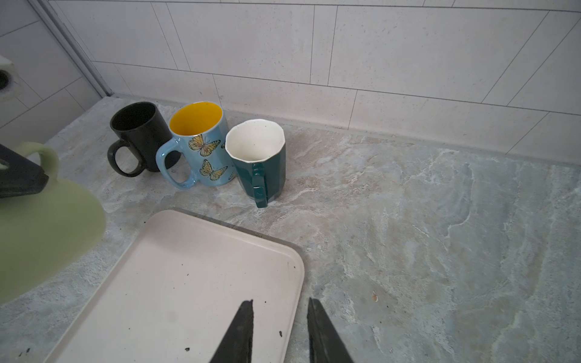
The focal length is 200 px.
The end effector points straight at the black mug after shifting 23.6 cm to the left and 2.3 cm up.
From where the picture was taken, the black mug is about 34.4 cm away.
